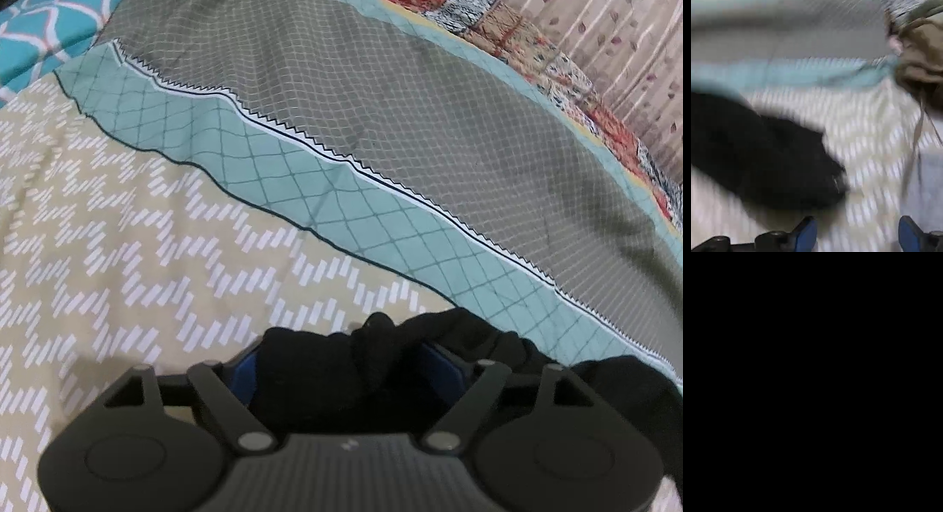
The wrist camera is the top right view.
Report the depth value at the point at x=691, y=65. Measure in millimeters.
roughly 486 mm

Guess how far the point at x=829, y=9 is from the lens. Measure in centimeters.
roughly 47.7 cm

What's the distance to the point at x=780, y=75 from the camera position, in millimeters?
roughly 430 mm

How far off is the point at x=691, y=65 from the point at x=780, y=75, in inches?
roughly 8.3 in

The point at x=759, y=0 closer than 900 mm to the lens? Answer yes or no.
yes

